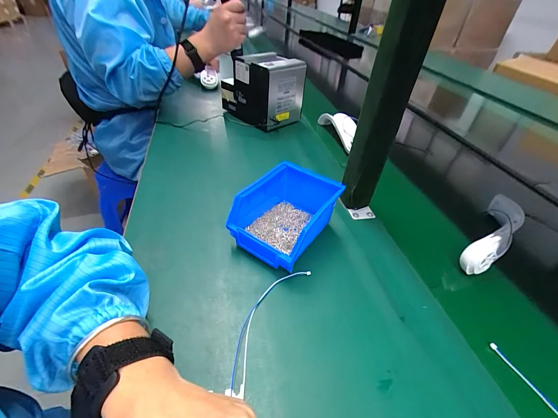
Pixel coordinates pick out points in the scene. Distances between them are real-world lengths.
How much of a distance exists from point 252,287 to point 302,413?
13.6cm

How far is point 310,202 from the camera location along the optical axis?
43.9 centimetres

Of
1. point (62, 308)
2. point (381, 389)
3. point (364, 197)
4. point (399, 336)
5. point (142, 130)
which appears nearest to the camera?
point (62, 308)

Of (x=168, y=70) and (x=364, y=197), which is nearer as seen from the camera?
(x=364, y=197)

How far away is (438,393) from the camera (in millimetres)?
259

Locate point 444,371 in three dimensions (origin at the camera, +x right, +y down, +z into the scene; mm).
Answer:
(166, 163, 274)

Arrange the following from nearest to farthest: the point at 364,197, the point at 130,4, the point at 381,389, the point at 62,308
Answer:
the point at 62,308
the point at 381,389
the point at 364,197
the point at 130,4

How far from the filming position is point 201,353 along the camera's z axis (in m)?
0.276

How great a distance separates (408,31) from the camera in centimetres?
31.2

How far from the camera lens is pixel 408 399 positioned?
25.6 cm

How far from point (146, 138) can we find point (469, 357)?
0.868 m

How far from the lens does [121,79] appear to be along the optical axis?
61.2 centimetres

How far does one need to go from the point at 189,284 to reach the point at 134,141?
65.5 centimetres

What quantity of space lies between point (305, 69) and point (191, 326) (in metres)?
0.618

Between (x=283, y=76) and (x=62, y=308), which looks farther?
(x=283, y=76)

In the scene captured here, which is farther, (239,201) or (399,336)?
(239,201)

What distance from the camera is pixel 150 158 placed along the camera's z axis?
57.3cm

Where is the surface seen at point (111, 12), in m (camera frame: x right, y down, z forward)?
(-0.358, -0.422, 0.586)

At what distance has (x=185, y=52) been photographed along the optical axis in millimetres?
634

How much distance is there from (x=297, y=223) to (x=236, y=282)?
139 millimetres

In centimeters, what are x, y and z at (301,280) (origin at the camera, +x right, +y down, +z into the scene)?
(2.9, 9.2, 35.2)

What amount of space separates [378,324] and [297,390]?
0.390 ft

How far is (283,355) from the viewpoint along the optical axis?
0.921ft
